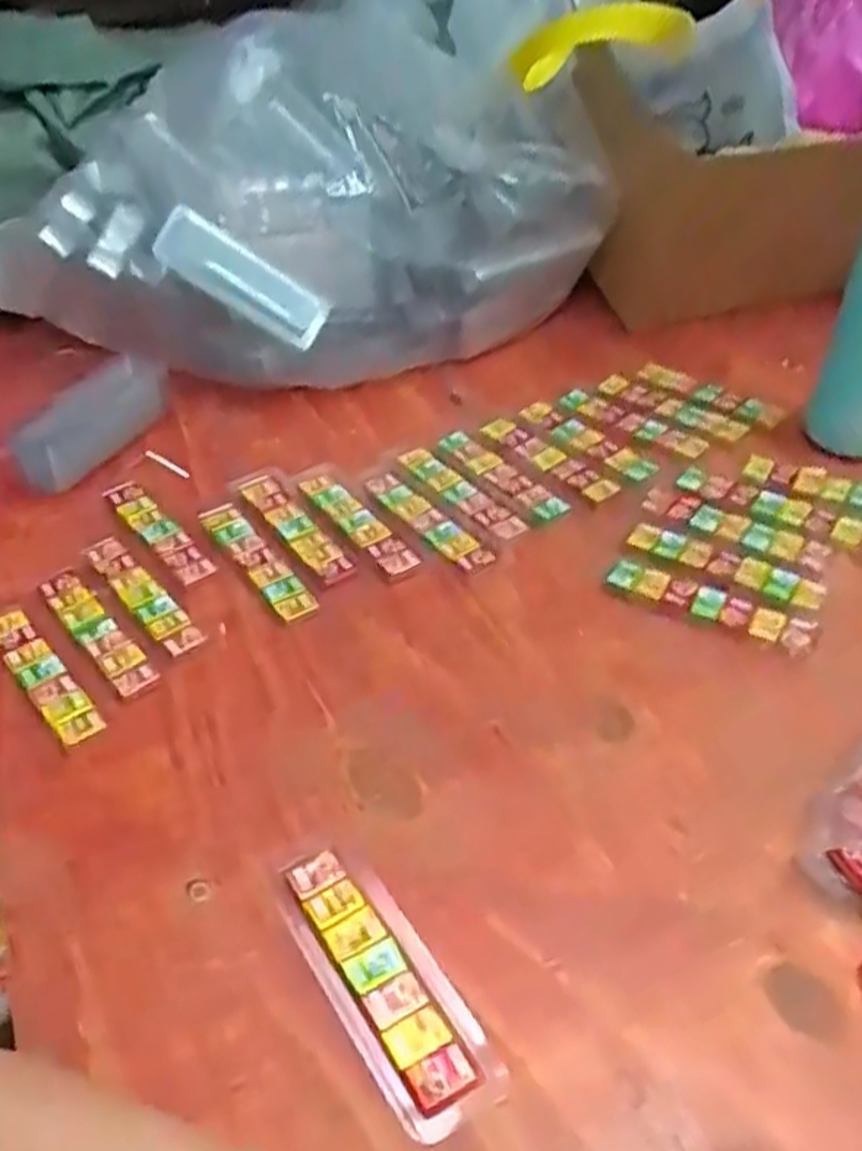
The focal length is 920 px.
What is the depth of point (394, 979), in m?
0.393
